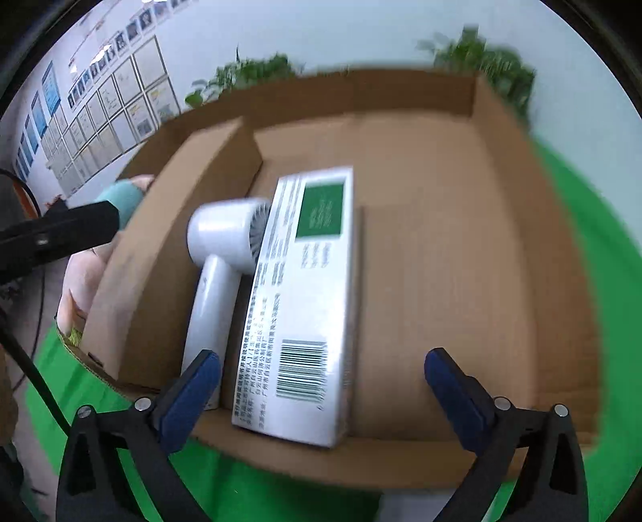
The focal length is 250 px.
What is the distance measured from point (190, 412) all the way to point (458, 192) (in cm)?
23.6

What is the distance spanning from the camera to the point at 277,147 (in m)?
0.267

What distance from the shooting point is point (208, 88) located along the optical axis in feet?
2.550

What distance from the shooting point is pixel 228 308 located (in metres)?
0.151

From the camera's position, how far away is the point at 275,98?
0.252 meters

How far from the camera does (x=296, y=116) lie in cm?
27.4

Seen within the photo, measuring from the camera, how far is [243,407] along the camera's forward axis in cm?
10.7

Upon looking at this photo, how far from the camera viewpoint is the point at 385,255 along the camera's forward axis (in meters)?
0.170

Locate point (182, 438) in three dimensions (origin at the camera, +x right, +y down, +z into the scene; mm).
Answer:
(-48, 57, 62)

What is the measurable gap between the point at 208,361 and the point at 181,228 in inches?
4.01

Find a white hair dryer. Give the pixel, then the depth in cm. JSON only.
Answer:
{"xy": [225, 237], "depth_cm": 14.9}

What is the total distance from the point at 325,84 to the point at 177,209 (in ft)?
0.735

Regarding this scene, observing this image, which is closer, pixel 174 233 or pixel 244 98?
pixel 174 233

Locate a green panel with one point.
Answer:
(321, 210)

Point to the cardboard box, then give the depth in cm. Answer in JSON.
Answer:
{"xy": [401, 84], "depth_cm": 21.0}

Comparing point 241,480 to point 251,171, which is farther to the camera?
point 251,171

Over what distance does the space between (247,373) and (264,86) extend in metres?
0.313

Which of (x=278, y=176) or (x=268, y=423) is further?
(x=278, y=176)

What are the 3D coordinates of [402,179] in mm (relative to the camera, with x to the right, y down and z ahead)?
(74, -86, 200)

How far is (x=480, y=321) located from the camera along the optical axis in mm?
133
